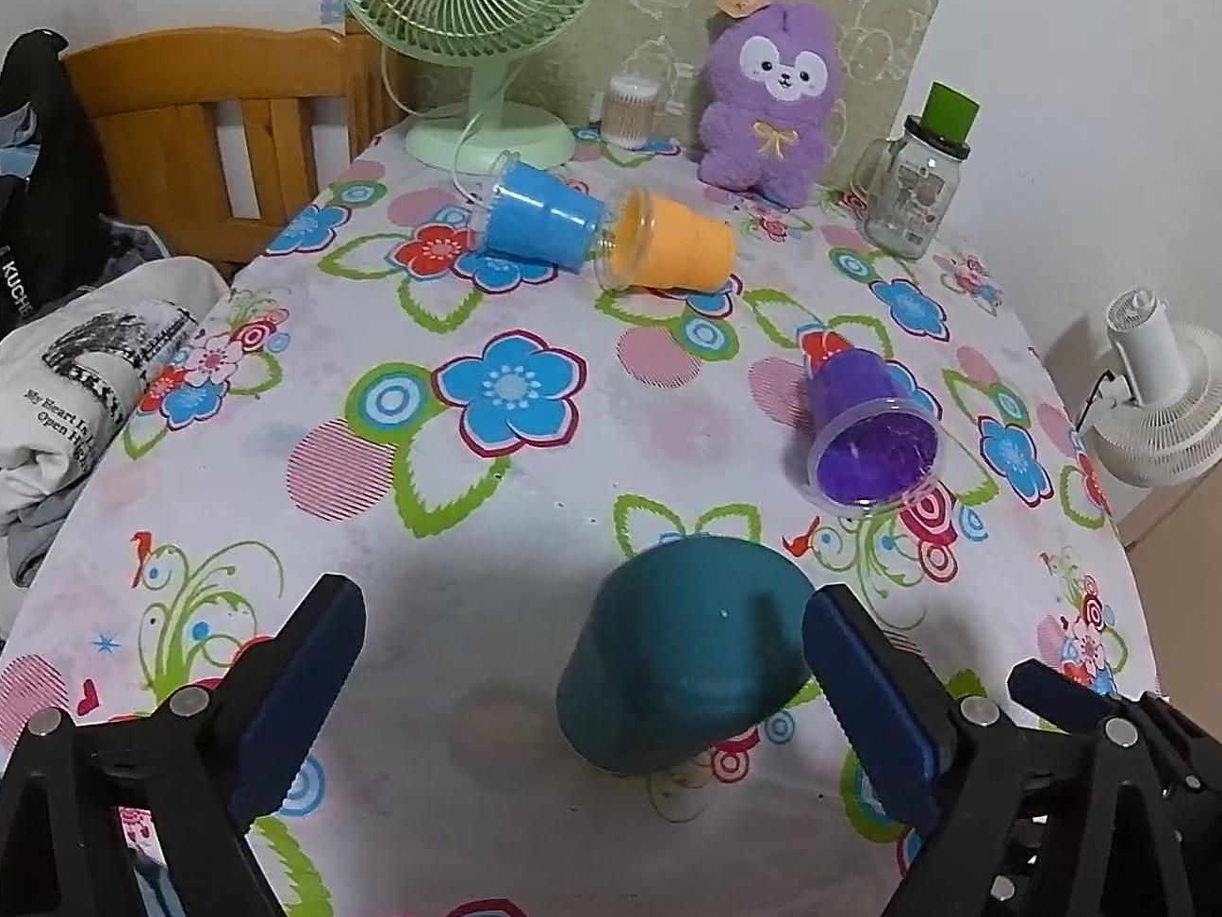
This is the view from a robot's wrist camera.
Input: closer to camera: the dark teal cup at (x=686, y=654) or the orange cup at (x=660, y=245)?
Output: The dark teal cup
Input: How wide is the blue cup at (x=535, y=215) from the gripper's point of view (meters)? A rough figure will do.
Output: 0.08 m
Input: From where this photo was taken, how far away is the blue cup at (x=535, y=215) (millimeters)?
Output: 368 mm
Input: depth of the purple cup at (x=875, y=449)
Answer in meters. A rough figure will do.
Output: 0.32 m
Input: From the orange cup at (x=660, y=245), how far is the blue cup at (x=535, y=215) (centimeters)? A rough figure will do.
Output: 9 cm
